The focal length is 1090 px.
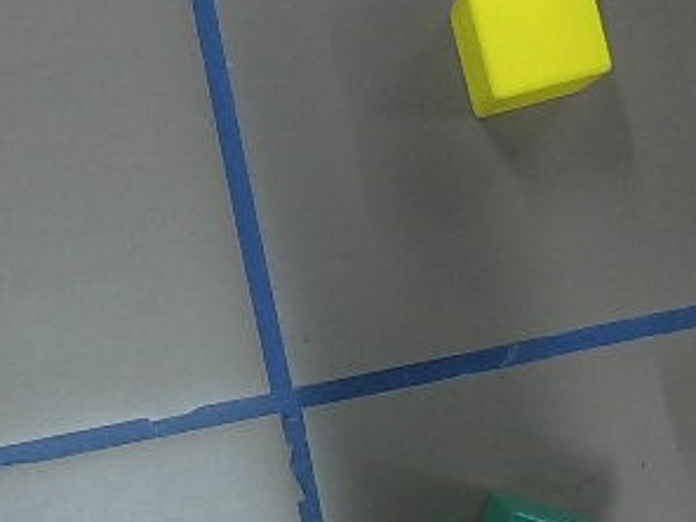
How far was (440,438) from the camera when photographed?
0.494 metres

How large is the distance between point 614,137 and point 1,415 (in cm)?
30.4

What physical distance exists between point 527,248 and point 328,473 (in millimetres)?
136

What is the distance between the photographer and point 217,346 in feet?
1.604

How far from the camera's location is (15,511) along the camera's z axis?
48.2 cm

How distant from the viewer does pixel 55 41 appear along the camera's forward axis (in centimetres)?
48.8

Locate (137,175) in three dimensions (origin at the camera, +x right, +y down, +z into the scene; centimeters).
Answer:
(-9.5, -3.8, 48.9)

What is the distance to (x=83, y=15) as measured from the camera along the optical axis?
489mm

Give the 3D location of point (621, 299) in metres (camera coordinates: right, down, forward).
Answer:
(0.124, 0.018, 0.500)

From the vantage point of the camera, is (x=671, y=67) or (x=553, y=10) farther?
(x=671, y=67)

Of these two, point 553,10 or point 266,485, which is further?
point 266,485

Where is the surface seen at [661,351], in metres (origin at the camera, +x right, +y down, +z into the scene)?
(0.142, 0.041, 0.500)

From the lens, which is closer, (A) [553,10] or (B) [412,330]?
(A) [553,10]

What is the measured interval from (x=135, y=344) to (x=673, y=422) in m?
0.247

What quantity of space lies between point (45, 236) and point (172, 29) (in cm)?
10.9

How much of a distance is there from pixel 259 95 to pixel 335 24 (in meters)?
0.046

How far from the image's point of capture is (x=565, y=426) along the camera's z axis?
0.497 meters

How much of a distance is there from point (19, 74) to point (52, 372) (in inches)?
5.30

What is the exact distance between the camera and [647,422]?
0.499 metres

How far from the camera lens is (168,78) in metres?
0.490

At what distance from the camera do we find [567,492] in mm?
496
